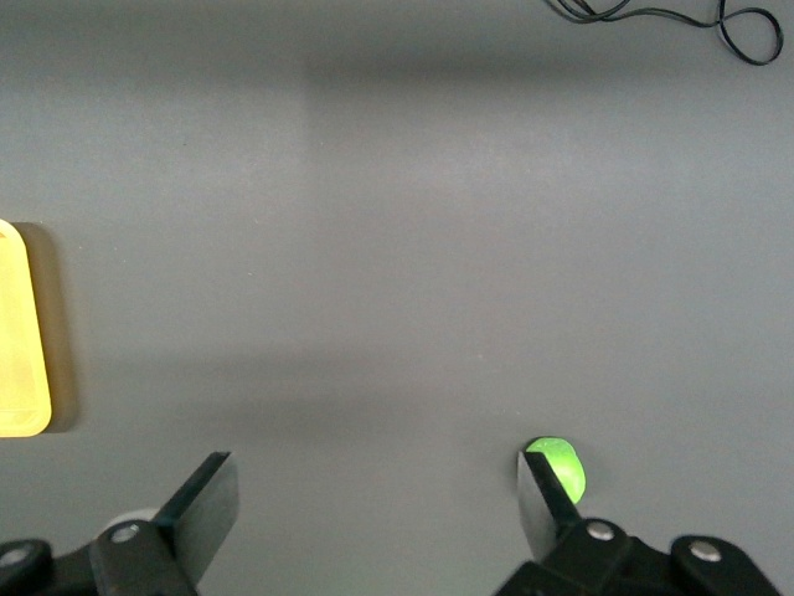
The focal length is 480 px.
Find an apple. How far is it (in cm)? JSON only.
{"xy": [563, 462], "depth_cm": 53.9}
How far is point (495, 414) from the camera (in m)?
0.589
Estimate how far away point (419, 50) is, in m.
0.525
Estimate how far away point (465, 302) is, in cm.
56.8
